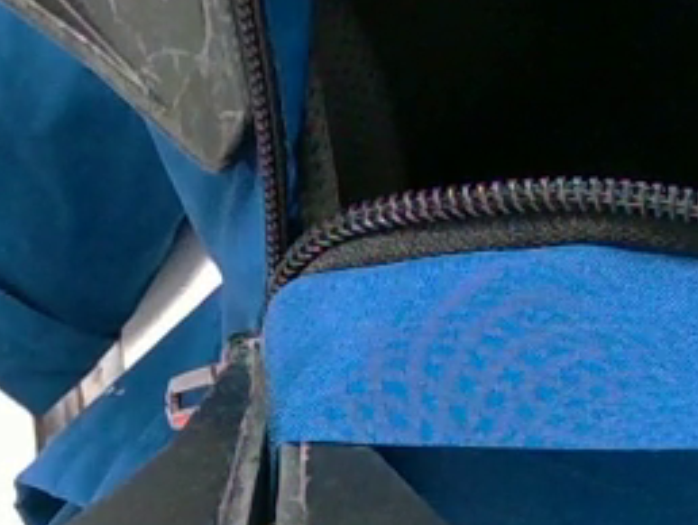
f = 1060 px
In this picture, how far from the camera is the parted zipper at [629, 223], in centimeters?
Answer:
about 12.5 cm
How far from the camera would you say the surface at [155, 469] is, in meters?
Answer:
about 0.098 m
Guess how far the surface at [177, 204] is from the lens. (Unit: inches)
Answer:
about 16.2 in
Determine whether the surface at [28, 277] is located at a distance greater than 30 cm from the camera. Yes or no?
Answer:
yes
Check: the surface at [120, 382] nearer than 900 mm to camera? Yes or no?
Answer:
yes
